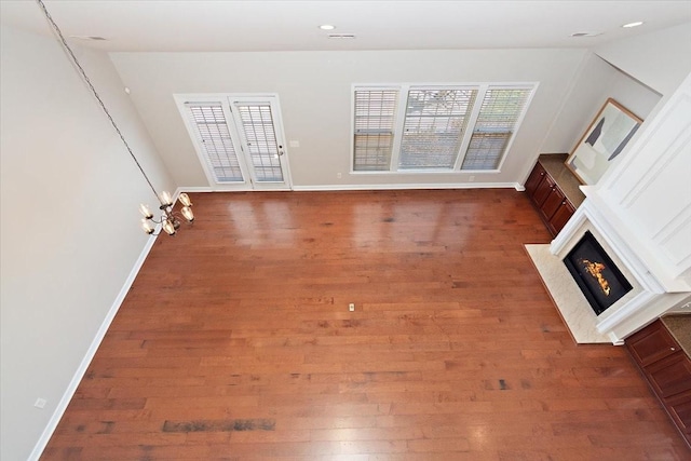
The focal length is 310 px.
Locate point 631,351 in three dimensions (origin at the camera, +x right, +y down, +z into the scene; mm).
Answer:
(3477, 1472, 3799)

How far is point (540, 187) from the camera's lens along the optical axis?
5500 millimetres

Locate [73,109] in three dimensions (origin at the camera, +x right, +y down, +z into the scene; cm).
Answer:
(-324, -144, 373)

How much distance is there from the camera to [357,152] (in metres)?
5.63

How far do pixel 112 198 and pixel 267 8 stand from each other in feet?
12.1

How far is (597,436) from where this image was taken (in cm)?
326

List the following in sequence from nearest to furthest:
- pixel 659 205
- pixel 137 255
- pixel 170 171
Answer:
pixel 659 205
pixel 137 255
pixel 170 171

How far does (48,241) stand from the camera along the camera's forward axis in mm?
3375

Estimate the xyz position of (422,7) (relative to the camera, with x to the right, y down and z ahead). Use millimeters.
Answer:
(537, -1556, 2172)

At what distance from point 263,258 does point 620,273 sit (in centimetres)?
476

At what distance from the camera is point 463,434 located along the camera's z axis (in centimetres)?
331

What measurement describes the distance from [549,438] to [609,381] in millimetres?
1098

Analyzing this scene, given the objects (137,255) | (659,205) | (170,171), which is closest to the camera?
(659,205)

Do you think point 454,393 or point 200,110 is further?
point 200,110

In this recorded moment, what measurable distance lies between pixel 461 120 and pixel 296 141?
2.81m

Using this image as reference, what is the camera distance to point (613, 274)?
3.82 metres

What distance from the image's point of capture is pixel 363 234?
5.32 metres

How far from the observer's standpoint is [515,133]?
17.4 ft

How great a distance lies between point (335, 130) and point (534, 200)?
12.5 feet

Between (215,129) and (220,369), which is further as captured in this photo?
(215,129)

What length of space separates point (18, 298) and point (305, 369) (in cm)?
299

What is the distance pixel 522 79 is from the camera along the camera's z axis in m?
4.66

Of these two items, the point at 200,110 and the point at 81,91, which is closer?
the point at 81,91
